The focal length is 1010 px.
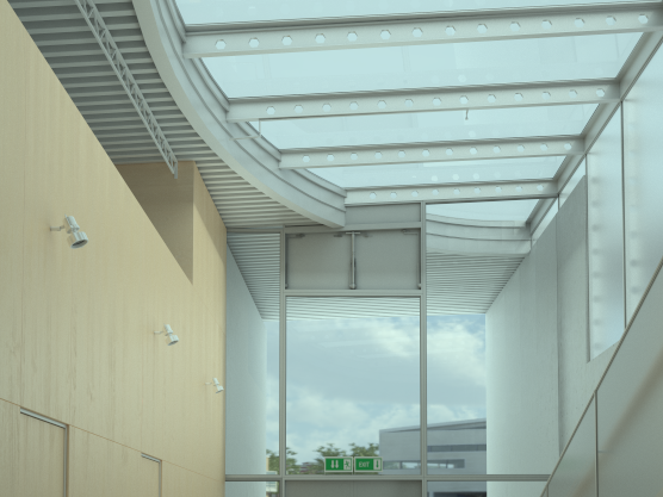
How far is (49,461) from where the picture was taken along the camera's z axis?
6.00m

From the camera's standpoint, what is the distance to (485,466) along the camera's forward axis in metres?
13.9

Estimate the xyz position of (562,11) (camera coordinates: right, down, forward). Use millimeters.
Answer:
(2143, -2130, 9983)

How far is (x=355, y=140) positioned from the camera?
13036 mm

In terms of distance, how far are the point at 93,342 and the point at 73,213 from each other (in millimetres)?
907

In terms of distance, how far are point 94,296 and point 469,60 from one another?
5.32 meters

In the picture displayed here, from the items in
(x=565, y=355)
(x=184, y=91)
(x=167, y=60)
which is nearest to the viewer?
(x=167, y=60)

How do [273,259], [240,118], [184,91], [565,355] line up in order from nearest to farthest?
[184,91], [240,118], [565,355], [273,259]

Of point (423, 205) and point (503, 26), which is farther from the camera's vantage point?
point (423, 205)

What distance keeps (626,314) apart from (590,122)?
288 cm

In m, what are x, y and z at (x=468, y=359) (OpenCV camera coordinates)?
(1.93, 1.55, 14.29)

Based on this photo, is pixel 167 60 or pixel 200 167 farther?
pixel 200 167

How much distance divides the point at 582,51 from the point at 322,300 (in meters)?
5.28

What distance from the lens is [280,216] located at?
568 inches

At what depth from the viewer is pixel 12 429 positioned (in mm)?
5309

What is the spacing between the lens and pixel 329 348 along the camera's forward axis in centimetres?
1437

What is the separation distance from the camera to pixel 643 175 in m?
10.6

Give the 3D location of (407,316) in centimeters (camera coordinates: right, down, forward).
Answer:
(107, 96, 1447)

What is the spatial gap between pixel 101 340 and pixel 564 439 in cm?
814

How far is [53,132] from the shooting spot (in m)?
6.41

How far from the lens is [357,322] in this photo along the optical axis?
14458mm

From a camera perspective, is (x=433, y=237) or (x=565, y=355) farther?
(x=433, y=237)

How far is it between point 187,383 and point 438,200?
17.7ft
